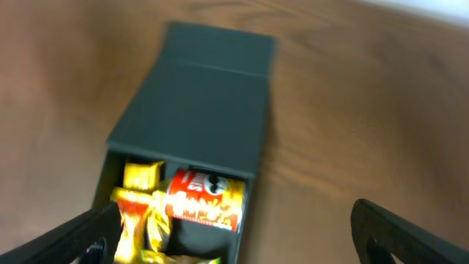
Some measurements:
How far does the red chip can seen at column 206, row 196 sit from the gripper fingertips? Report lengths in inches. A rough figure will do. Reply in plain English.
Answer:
About 9 inches straight-line.
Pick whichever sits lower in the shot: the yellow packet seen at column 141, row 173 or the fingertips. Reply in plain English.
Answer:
The fingertips are lower in the shot.
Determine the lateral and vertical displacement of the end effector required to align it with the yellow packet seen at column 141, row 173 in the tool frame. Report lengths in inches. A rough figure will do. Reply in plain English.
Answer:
It's 5 inches to the left and 5 inches down in the gripper's frame.
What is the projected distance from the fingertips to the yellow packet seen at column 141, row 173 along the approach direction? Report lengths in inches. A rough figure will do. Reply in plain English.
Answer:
9 inches or so.
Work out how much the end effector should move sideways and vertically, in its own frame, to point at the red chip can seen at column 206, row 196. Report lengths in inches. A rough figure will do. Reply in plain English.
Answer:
The in-plane displacement from the gripper axis to the red chip can seen at column 206, row 196 amounts to 1 inch to the left and 5 inches down.
